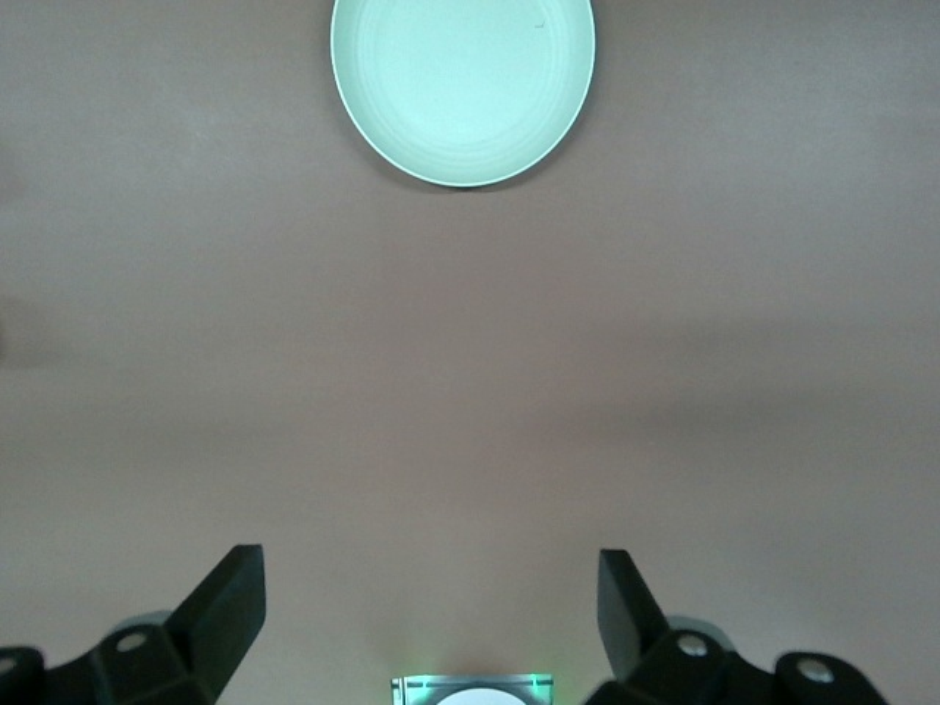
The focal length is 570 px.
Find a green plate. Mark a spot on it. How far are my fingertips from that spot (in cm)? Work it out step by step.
Where the fingertips would meet: pixel (436, 561), depth ≈ 16.4 cm
Green plate: pixel (463, 90), depth ≈ 51.0 cm
Forward = object depth − fingertip depth = 51.0 − 16.4 = 34.6 cm
Right of the fingertips ≈ 0.1 cm
Down from the fingertips ≈ -29.8 cm
Distance = √(forward² + right² + down²) = √(34.6² + 0.1² + (-29.8)²) = 45.7 cm
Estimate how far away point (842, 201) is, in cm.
53.8
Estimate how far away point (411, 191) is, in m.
0.535
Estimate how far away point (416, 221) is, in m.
0.542
